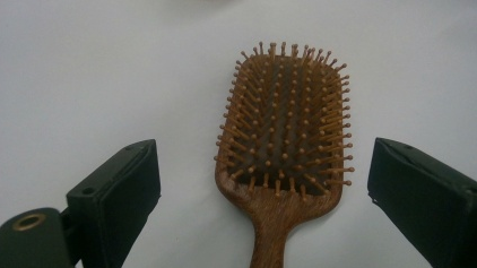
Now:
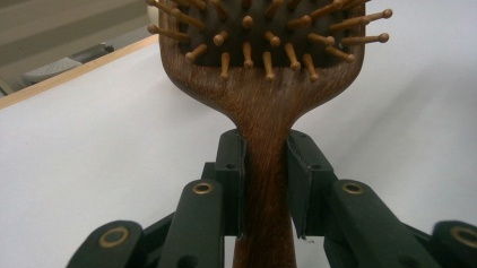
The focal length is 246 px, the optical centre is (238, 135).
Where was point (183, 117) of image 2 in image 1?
[176, 21]
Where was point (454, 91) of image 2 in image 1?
[441, 33]
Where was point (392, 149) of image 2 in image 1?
[368, 80]
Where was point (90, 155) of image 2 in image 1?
[80, 48]
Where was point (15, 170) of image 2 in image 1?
out of view
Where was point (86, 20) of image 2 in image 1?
out of view
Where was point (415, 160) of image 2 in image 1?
[384, 91]
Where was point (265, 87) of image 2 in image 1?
moved
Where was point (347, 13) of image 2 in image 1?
on the gripper
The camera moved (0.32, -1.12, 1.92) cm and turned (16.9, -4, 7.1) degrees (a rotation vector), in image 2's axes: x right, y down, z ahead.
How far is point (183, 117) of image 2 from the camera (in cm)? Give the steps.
Same point in image 1: (176, 21)
Lens distortion: small
Without the rotation = (176, 21) rotated by (-16.9, 4, -7.1) degrees = (190, 108)
Parallax in y = 108 - 117 = -9 px, too small to triangulate
Estimated depth ≈ 25.9 cm
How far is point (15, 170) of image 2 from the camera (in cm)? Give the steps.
Same point in image 1: out of view, so can't triangulate
Estimated depth ≈ 23.4 cm
